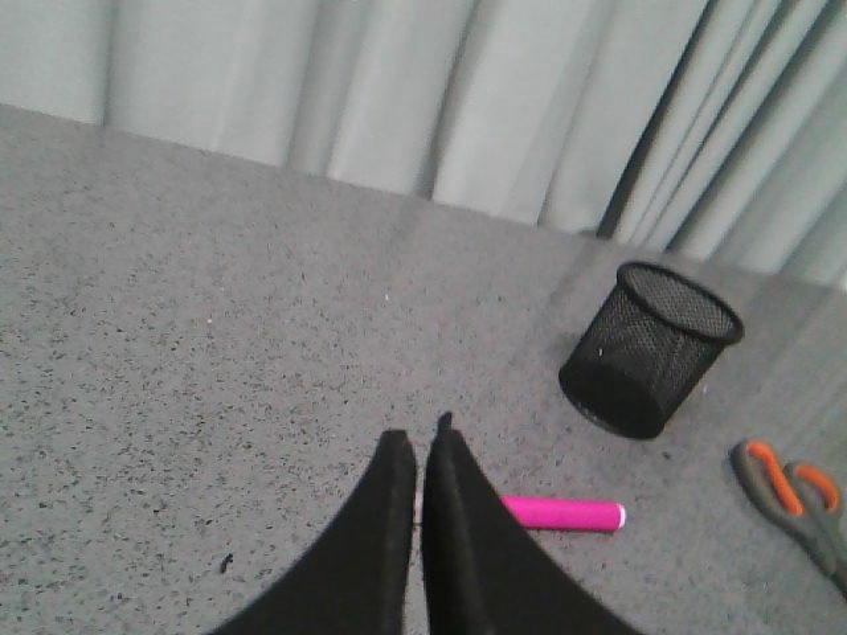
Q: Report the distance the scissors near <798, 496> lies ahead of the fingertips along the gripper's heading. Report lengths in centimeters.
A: approximately 26.7 centimeters
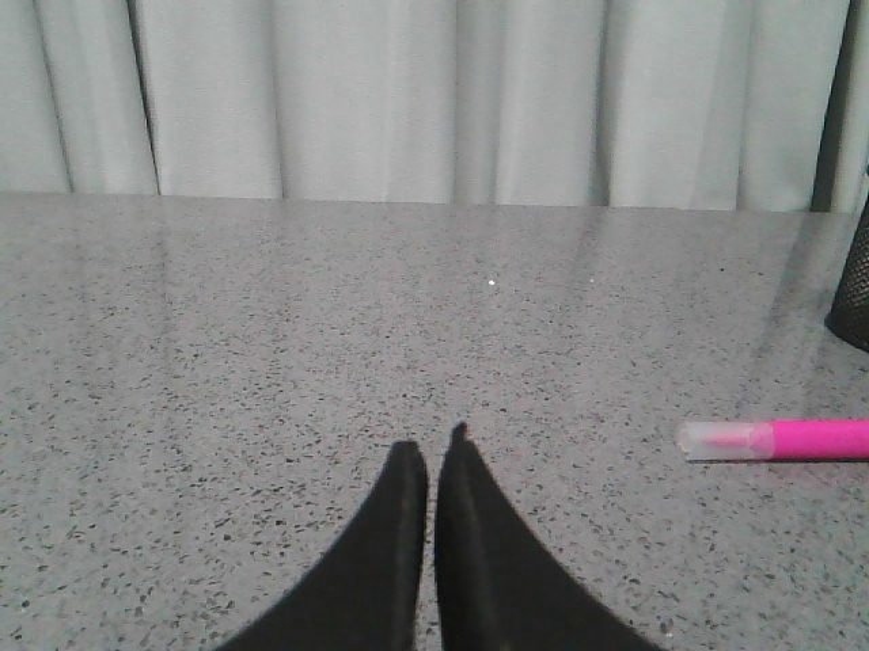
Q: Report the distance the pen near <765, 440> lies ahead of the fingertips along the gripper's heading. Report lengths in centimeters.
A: approximately 13.7 centimeters
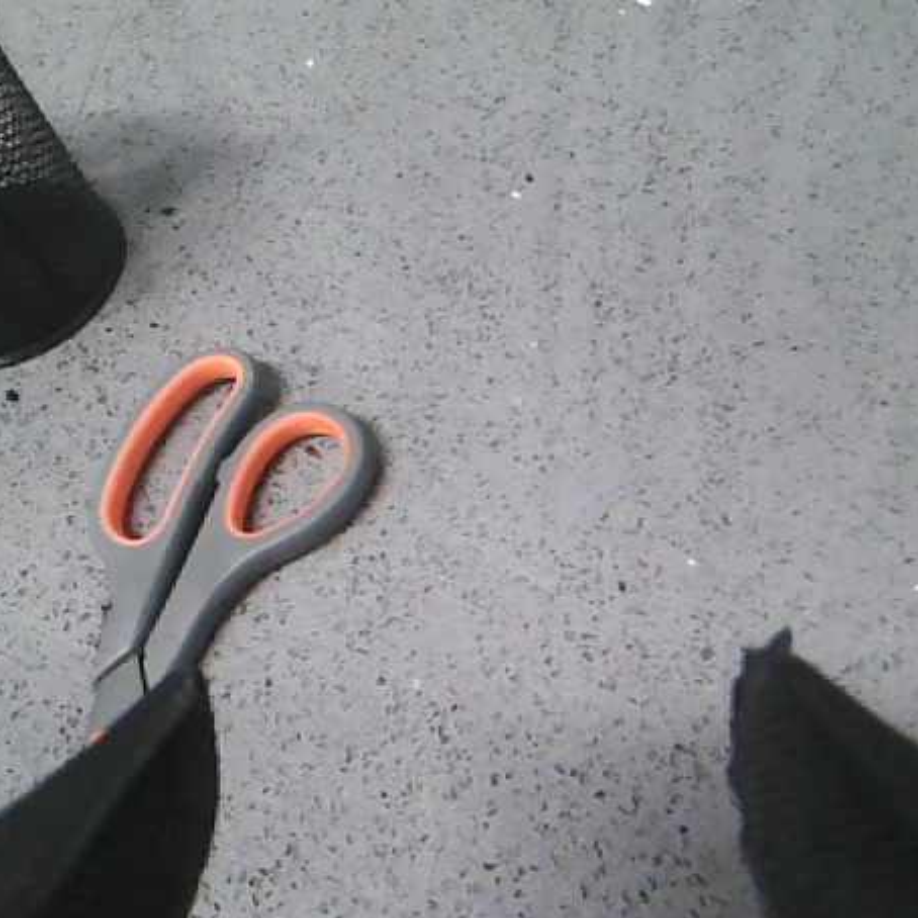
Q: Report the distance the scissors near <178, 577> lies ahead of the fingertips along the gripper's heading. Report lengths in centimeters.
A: approximately 14.5 centimeters
